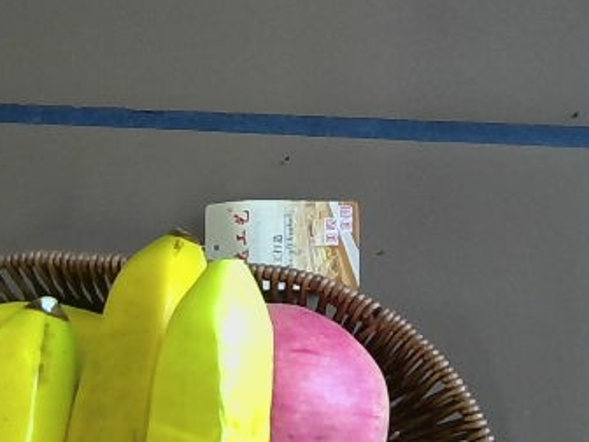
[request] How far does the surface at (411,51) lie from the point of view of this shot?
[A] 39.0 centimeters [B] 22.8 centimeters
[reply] [A]
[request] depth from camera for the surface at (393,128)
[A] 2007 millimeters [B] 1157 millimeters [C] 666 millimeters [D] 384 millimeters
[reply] [D]
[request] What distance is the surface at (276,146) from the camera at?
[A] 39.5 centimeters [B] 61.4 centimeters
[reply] [A]
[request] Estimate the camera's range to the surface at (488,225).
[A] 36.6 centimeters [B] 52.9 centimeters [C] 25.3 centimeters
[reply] [A]
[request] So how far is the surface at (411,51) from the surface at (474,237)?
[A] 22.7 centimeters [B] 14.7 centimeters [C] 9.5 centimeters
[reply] [C]
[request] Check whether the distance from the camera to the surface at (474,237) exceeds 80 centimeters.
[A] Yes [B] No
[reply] [B]
